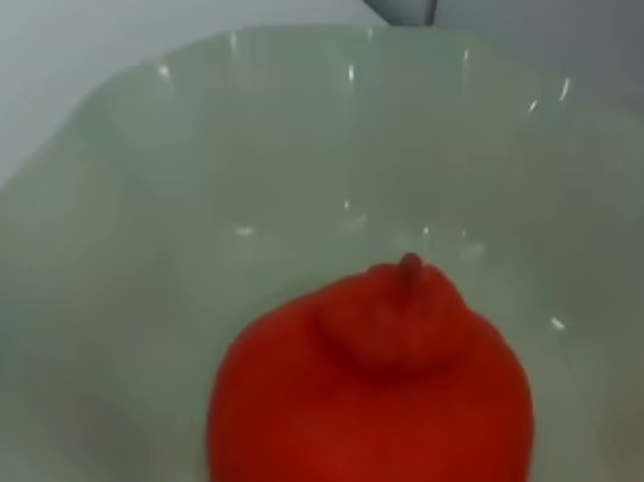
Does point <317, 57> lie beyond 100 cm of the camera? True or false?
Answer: False
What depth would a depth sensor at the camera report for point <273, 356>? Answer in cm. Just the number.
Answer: 32.8
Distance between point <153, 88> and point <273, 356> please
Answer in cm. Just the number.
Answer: 10.4
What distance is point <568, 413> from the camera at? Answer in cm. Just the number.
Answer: 39.1
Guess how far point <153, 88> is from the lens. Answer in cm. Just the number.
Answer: 39.1
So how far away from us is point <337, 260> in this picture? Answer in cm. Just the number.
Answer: 42.4
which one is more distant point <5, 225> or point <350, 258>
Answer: point <350, 258>
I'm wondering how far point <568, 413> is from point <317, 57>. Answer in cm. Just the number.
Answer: 13.2
